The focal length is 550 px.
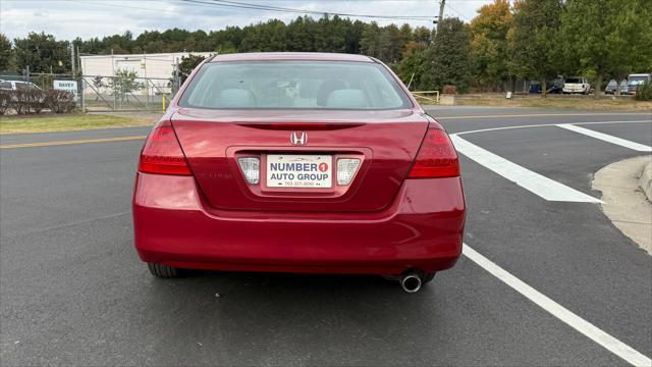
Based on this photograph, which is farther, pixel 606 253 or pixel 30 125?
pixel 30 125

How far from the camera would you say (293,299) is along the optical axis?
361 cm

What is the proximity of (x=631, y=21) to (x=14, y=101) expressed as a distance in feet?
111

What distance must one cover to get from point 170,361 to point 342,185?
1268mm

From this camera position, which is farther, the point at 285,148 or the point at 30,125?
the point at 30,125

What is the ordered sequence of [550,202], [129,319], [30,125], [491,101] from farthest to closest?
[491,101] > [30,125] > [550,202] > [129,319]

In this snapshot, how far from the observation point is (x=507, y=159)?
1030 cm

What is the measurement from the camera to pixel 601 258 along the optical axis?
15.3 feet

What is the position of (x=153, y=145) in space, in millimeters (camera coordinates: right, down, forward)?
(-923, -204, 2916)

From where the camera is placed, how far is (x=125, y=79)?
29797 millimetres

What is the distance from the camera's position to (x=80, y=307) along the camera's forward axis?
3.44 metres

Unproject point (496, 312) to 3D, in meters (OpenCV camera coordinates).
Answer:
(1.09, 0.83, 3.50)

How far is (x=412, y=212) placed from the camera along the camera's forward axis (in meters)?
2.80

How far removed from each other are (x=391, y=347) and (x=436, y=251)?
1.98 feet

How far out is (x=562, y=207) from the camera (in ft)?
21.7

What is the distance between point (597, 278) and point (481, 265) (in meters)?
0.86

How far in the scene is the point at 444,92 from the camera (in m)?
38.1

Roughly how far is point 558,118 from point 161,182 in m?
21.0

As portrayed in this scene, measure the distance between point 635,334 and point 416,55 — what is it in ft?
204

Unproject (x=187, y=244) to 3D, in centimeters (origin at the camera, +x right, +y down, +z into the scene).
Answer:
(-71, 31, 282)

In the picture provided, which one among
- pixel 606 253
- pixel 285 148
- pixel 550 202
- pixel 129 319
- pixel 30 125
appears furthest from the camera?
pixel 30 125

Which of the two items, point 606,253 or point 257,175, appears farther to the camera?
point 606,253

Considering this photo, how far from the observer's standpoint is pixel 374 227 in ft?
9.12
